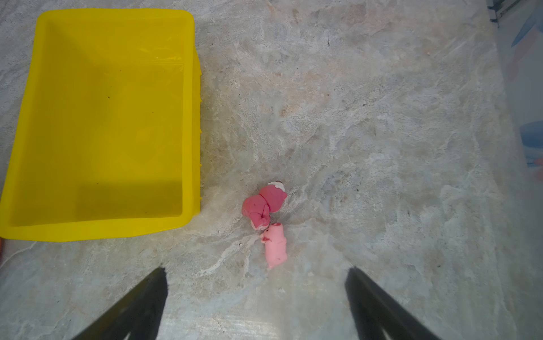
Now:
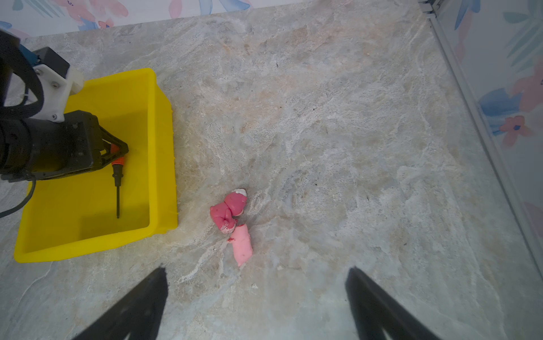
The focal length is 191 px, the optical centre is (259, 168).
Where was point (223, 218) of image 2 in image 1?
[261, 214]
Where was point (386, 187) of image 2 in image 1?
[428, 204]
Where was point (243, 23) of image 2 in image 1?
out of view
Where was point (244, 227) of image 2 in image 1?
[281, 227]
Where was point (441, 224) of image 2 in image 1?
[476, 251]
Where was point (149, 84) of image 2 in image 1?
[187, 32]
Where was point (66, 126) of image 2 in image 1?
moved
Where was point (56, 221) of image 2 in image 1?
[50, 188]
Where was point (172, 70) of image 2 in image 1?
[203, 21]
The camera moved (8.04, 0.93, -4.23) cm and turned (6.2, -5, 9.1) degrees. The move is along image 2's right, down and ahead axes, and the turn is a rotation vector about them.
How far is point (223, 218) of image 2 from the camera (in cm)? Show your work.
Same point in image 1: (261, 214)
Lens distortion: small
Without the rotation = (261, 214) rotated by (-6.2, 5, -9.1) degrees = (287, 235)
Parallax in x = 287 - 223 = 64 px
Pixels from centre = 287 - 259 = 28 px
Depth = (focal length × move right - pixels from centre × move ahead) / parallax = (191 × 8.04 - 28 × (-4.23)) / 64 = (1535.64 - (-118.44)) / 64 = 1654.08 / 64 = 25.8 cm
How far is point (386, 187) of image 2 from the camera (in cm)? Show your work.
Same point in image 1: (428, 204)
Lens distortion: small
Without the rotation = (428, 204) rotated by (-6.2, 5, -9.1) degrees = (470, 198)
Parallax in x = 470 - 386 = 84 px
Pixels from centre = 470 - 259 = 211 px
Depth = (focal length × move right - pixels from centre × move ahead) / parallax = (191 × 8.04 - 211 × (-4.23)) / 84 = (1535.64 - (-892.53)) / 84 = 2428.17 / 84 = 28.9 cm
